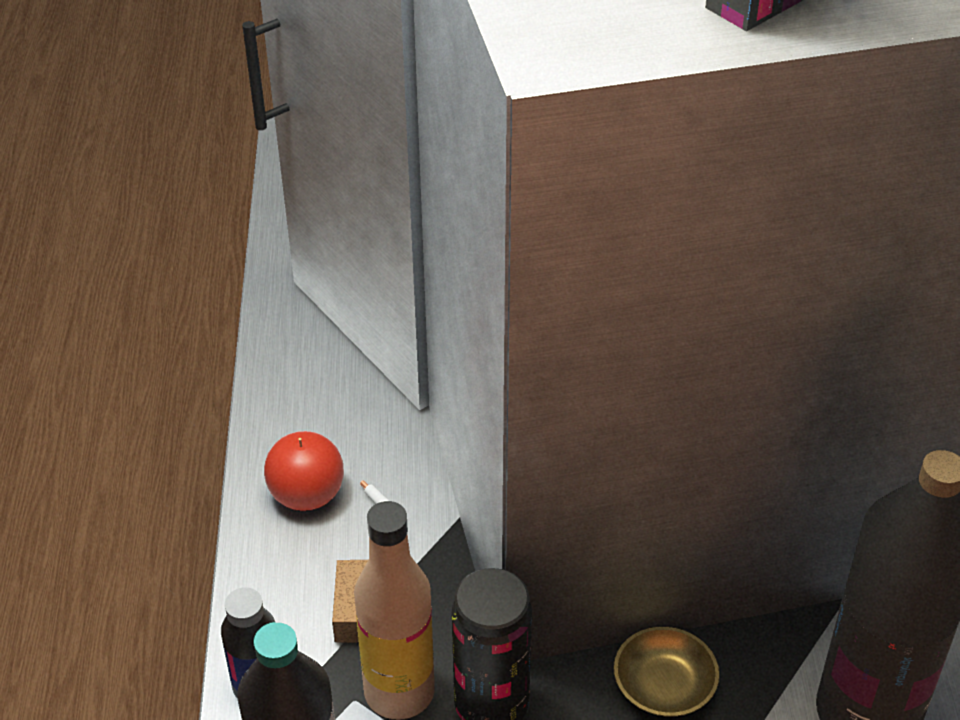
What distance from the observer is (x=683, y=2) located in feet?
3.307

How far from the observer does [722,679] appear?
4.425 ft

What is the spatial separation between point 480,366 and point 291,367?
45.0 cm

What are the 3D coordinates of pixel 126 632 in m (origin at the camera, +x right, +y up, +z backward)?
(-0.548, -0.423, -2.461)

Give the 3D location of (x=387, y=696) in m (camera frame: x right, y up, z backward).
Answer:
(-0.076, -0.276, -1.300)

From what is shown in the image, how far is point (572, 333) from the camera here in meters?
1.089

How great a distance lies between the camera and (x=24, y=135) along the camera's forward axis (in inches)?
131.65

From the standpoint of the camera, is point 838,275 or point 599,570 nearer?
point 838,275

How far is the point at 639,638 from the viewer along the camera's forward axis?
135.7cm

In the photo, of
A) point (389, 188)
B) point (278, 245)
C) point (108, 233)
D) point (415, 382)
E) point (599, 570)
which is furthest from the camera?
point (108, 233)

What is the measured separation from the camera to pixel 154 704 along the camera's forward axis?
2371 mm

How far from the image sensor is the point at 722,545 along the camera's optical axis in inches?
51.47

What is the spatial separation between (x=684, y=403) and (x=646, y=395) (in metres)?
0.034

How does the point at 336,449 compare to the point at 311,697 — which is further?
the point at 336,449

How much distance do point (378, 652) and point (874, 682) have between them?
388mm

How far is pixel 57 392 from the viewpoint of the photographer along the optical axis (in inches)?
111.07

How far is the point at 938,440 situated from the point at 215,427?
1704 mm
